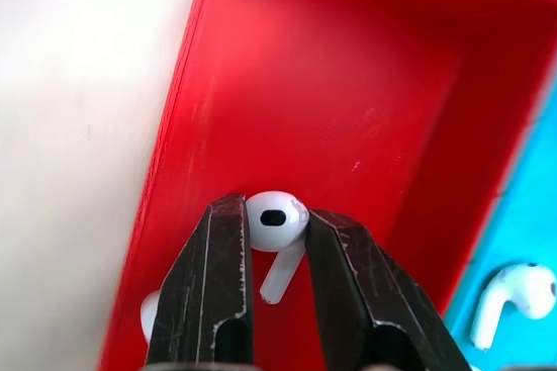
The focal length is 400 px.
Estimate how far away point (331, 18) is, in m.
0.101
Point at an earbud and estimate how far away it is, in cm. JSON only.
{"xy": [528, 285], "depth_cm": 11.1}
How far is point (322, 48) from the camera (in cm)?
10.3
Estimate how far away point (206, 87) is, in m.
0.103
